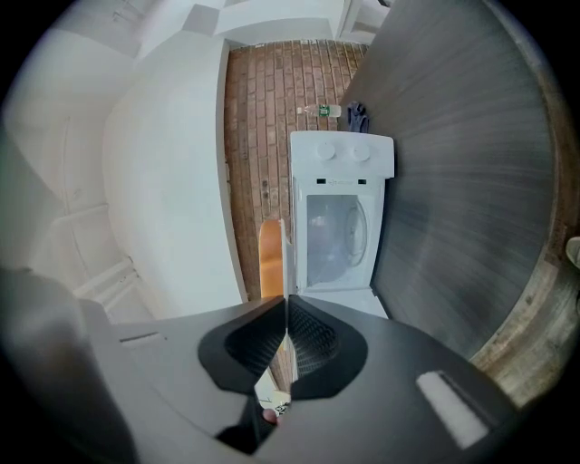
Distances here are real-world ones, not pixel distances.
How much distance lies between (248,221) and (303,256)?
603mm

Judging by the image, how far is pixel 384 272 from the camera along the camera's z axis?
1.101ft

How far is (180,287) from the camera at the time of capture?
0.962 metres

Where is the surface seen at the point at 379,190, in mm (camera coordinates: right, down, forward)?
(228, -100, 306)

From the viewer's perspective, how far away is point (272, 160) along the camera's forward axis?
2.451ft

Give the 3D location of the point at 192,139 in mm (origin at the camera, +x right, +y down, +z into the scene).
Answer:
(-557, -521, 600)

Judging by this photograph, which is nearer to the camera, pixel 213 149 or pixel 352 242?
pixel 352 242

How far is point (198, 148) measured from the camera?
616 millimetres

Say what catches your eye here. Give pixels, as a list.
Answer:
- plate (283,264)

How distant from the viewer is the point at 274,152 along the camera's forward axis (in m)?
0.731

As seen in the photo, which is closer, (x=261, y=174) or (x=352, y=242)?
(x=352, y=242)

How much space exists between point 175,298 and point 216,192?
1190 mm

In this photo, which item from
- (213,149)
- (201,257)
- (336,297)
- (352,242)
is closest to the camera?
(336,297)

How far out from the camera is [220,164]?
678 mm

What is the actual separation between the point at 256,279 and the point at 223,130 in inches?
41.13

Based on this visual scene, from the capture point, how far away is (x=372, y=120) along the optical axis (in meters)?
0.321

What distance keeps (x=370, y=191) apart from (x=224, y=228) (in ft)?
2.439

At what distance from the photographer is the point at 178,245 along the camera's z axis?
0.824 meters
